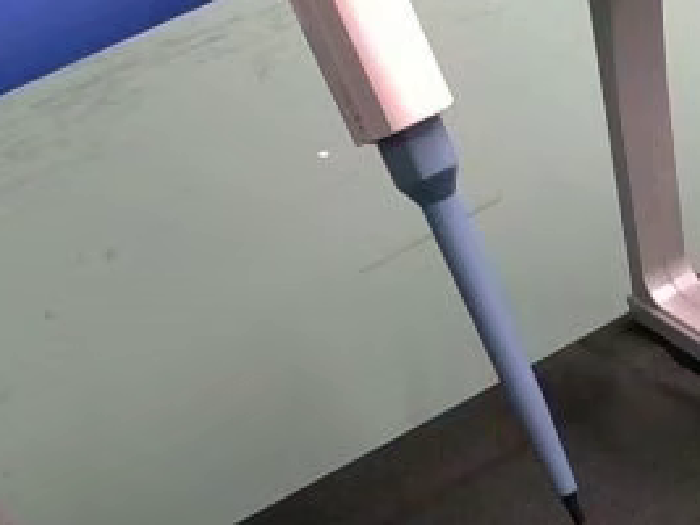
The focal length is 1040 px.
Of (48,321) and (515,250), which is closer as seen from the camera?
(48,321)

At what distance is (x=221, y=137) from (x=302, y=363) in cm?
16.8

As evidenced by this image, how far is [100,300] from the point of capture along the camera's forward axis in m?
0.669

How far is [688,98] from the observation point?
2.529ft

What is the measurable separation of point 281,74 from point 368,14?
451mm

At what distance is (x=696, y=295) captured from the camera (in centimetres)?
41.5

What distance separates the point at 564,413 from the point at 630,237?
76mm

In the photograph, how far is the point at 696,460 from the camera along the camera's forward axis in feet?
1.147

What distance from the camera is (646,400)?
0.390 metres

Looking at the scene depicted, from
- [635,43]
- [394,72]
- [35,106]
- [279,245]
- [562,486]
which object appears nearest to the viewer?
[394,72]

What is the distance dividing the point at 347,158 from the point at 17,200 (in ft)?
0.701

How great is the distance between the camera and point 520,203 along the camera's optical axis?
2.460 ft

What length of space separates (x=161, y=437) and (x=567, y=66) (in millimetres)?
384

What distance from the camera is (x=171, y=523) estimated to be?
0.719 meters

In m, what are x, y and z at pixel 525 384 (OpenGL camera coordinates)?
(0.043, -0.030, -0.253)

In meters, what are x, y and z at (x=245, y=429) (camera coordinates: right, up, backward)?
(-0.073, -0.117, -0.722)

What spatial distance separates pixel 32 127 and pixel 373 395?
0.298m

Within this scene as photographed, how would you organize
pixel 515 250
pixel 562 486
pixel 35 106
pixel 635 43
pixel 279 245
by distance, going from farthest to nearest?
1. pixel 515 250
2. pixel 279 245
3. pixel 35 106
4. pixel 635 43
5. pixel 562 486

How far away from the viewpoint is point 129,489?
2.309 feet

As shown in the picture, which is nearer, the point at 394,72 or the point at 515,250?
the point at 394,72

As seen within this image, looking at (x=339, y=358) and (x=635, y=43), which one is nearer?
(x=635, y=43)

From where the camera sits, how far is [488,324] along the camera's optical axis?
0.250m

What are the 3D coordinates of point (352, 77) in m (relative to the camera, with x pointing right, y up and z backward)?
(0.001, 0.041, -0.231)
